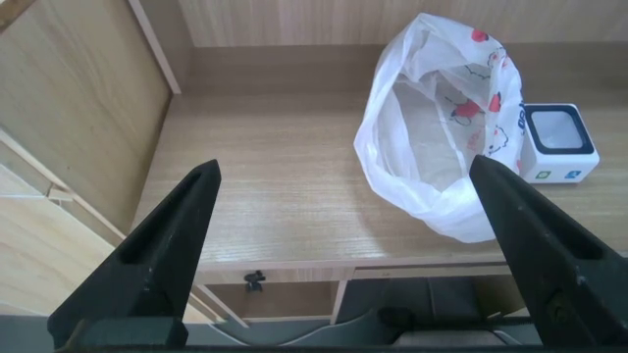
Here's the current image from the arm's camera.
[request] is the spot at 374,97 closer than 67 cm to the camera
[reply] Yep
[request] The spot at 410,190 is less than 80 cm from camera, true?
[reply] Yep
[request] How far off is the bag at pixel 443,147 from whoever took this picture?
[reply] 53.2 cm
